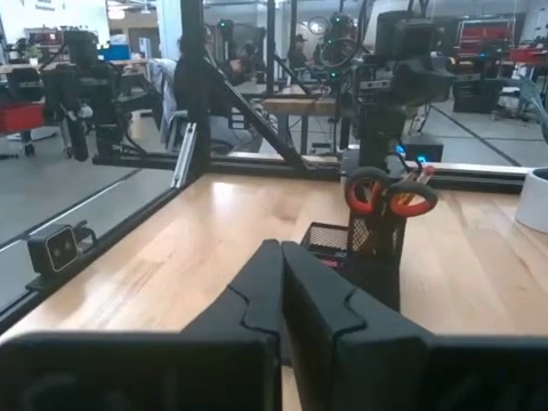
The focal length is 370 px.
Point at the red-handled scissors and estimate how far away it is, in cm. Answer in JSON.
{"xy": [376, 198], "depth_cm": 32.1}
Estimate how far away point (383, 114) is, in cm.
64.7
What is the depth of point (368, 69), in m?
0.531
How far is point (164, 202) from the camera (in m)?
0.652
